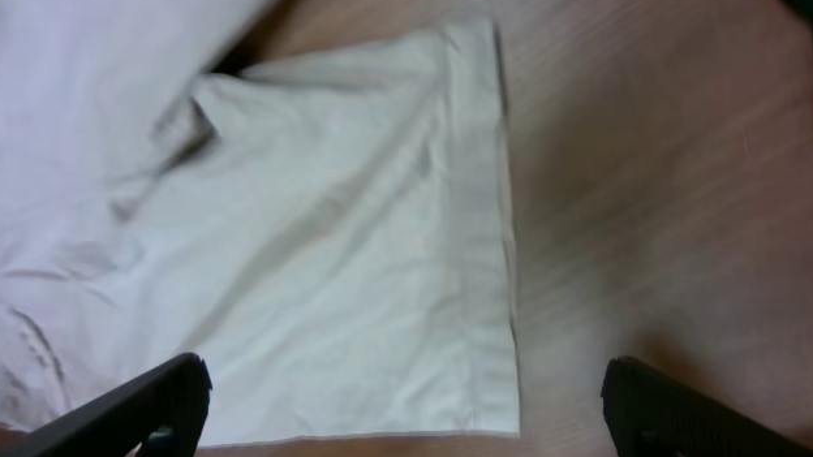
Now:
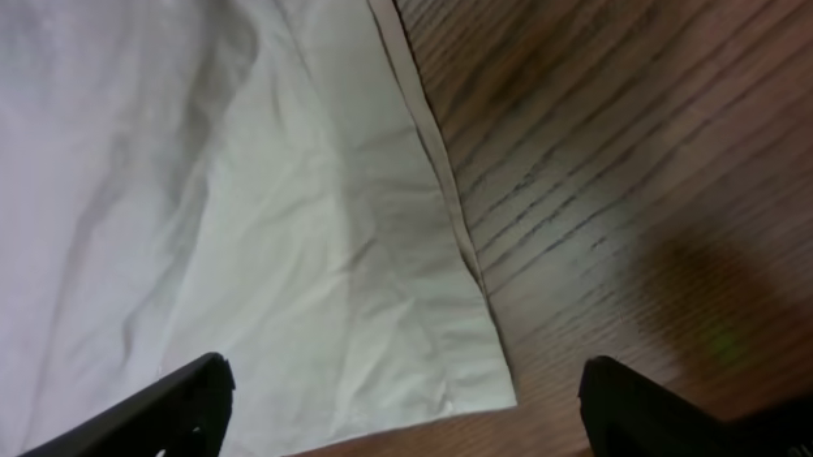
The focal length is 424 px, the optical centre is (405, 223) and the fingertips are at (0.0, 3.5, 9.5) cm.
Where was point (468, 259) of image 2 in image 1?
[513, 323]
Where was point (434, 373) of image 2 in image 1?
[468, 397]
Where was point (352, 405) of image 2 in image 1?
[402, 407]
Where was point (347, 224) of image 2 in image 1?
[440, 282]
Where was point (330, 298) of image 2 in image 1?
[412, 327]
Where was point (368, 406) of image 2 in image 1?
[413, 411]
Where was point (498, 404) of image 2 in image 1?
[506, 428]
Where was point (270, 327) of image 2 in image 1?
[362, 338]
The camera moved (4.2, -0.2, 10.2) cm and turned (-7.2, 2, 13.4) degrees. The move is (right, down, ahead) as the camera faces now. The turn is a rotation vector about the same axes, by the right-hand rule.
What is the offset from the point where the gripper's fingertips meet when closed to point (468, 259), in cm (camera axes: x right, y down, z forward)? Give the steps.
Same point in image 1: (513, 323)
Lens distortion: too large to triangulate
Depth by eye ≈ 17.5 cm
Right of the camera = (x − centre x) × depth / focal length = (468 − 405) × 17.5 / 424 = 2.6 cm
Down from the camera = (y − centre y) × depth / focal length = (259 − 223) × 17.5 / 424 = 1.5 cm
From the fingertips = (right, down, depth) − fingertips = (2.6, 1.5, 17.5) − (0.0, 3.5, 9.5) = (2.6, -2.0, 8.0) cm
Between the fingers? no
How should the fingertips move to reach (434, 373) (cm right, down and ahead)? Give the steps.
Same point in image 1: (468, 397)
Lens distortion: small
With the camera's turn undone = (468, 397) rotated by (7.2, -2, -13.4) degrees = (482, 321)
Disparity in y = 321 − 373 = -52 px
Pixels from centre = 321 − 223 = 98 px
Depth = (focal length × move down − pixels from centre × move ahead) / disparity = (424 × (-0.2) − 98 × 10.2) / (-52) = (-84.8 − 999.6) / (-52) = -1084.4 / (-52) = 20.9 cm
Right of the camera = (x − centre x) × depth / focal length = (434 − 405) × 20.9 / 424 = 1.4 cm
Down from the camera = (y − centre y) × depth / focal length = (373 − 223) × 20.9 / 424 = 7.4 cm
From the fingertips = (right, down, depth) − fingertips = (1.4, 7.4, 20.9) − (0.0, 3.5, 9.5) = (1.4, 3.9, 11.4) cm
Between the fingers? no
